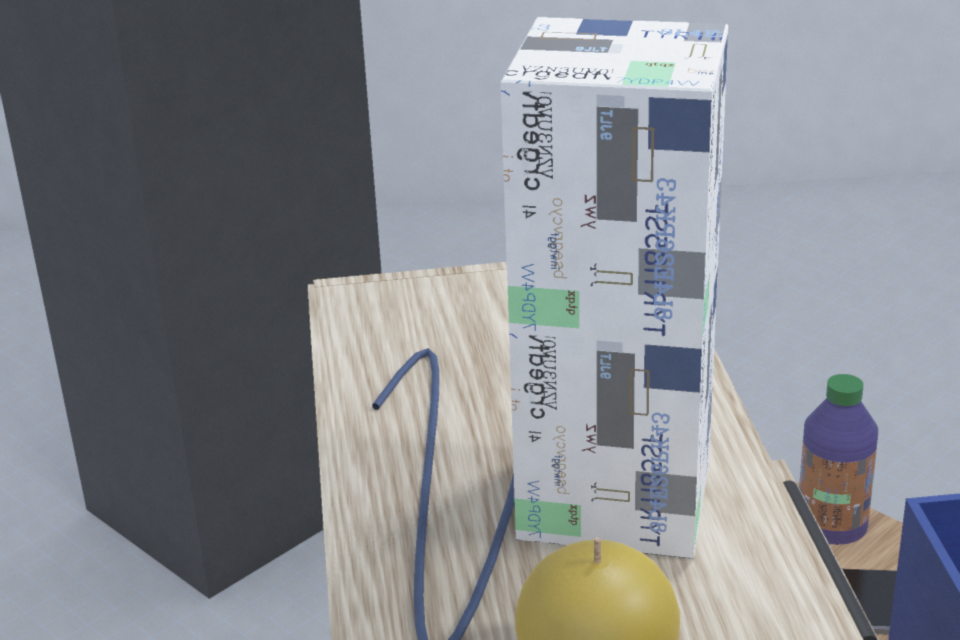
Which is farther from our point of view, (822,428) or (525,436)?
(822,428)

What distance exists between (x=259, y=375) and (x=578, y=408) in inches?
79.28

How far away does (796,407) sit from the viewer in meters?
3.14

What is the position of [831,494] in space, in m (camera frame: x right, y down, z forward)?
(0.300, 0.149, 1.312)

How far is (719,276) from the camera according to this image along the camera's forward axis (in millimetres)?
3639

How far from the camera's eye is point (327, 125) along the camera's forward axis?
2.52 m

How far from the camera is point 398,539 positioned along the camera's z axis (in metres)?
0.67

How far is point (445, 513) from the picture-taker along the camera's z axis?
27.00 inches

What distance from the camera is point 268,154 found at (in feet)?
8.03

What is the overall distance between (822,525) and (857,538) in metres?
0.04

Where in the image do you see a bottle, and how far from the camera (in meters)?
(840,461), 1.294 meters

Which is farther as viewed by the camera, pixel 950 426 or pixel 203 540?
pixel 950 426

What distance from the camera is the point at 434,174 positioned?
4.00 meters

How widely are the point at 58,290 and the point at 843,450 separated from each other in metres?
1.70

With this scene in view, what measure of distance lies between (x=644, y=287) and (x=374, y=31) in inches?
129.95

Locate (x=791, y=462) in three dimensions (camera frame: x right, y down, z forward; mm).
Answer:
(604, 276, 2978)

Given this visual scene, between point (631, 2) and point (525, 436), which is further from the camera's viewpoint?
point (631, 2)

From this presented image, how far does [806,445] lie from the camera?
131.4cm
